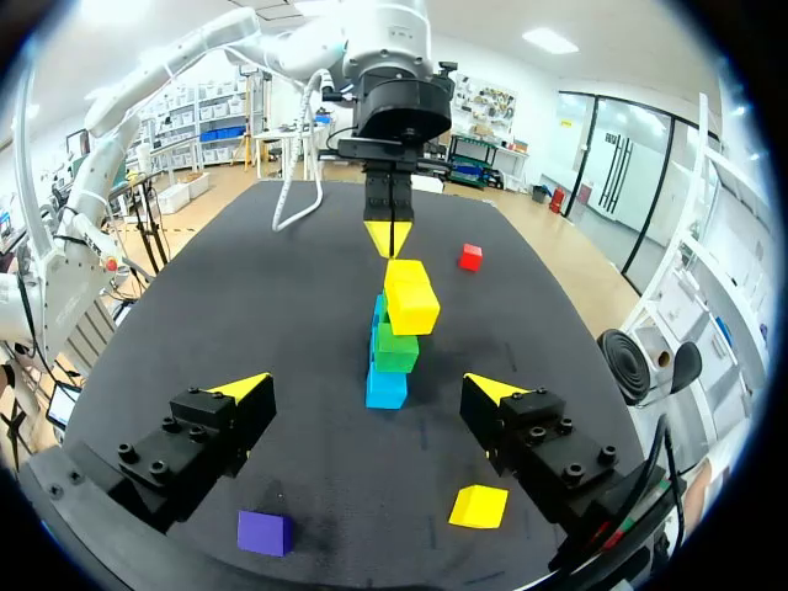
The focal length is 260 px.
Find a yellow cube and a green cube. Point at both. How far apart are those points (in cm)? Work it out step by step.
Yellow cube: at (414, 308), depth ≈ 18.1 cm
Green cube: at (395, 351), depth ≈ 18.6 cm
Difference across the image ≈ 3.4 cm
Depth difference = 18.6 - 18.1 = 0.5 cm
Straight-line distance = √(difference across the image² + depth difference²) = √(3.4² + 0.5²) = 3.4 cm
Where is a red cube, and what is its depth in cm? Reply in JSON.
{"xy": [472, 253], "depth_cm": 37.6}
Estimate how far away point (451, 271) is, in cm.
38.0
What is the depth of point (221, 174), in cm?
329.8
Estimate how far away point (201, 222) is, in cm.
204.4
